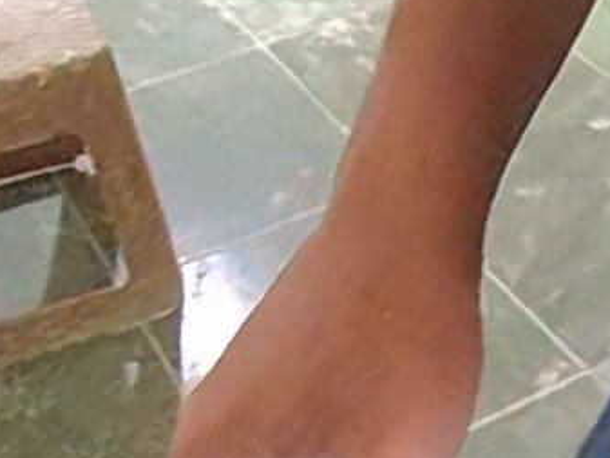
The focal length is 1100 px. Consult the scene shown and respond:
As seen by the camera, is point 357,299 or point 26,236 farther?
point 26,236

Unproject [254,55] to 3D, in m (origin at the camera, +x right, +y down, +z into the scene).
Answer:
(-0.084, -0.288, 1.820)

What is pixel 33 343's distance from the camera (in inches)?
51.60

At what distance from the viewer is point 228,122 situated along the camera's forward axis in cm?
172.1

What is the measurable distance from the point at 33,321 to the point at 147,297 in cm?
13.9

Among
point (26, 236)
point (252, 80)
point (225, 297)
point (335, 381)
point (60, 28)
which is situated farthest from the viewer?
point (252, 80)

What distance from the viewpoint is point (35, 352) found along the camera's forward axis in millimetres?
1305

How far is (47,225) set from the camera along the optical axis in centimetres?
154.9

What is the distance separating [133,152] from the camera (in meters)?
1.240

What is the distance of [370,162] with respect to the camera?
0.958 feet

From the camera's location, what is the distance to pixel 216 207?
5.197ft

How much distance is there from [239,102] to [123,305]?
0.511m

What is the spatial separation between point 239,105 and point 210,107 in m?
0.047

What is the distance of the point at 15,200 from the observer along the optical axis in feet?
5.329

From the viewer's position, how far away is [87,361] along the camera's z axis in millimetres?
1311

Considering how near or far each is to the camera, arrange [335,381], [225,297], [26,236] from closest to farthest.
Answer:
[335,381], [225,297], [26,236]

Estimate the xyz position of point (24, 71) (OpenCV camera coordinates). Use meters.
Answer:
(-0.295, -0.166, 1.154)

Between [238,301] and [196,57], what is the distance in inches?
26.80

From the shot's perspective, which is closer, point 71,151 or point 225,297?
point 225,297

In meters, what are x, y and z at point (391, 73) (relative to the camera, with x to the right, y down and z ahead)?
(0.023, -0.042, 0.297)

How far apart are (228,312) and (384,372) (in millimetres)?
1123

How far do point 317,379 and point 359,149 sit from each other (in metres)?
0.063

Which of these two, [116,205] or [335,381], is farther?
[116,205]
